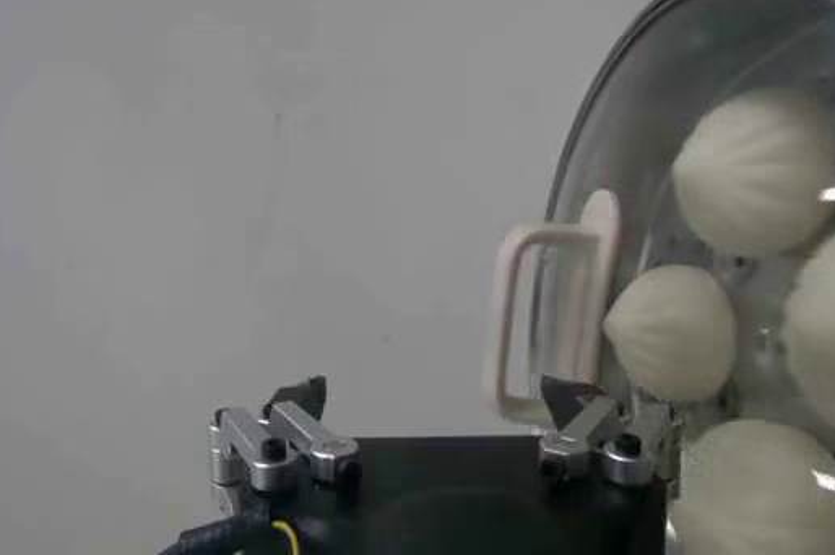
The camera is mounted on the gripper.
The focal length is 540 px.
<question>open gripper how much for the plated baozi @ (x=764, y=156)?</question>
<answer>Just about 6.5 centimeters.</answer>
<question>From where this photo was taken, how far away is the plated baozi @ (x=764, y=156)?</question>
<answer>22.2 centimeters from the camera.</answer>
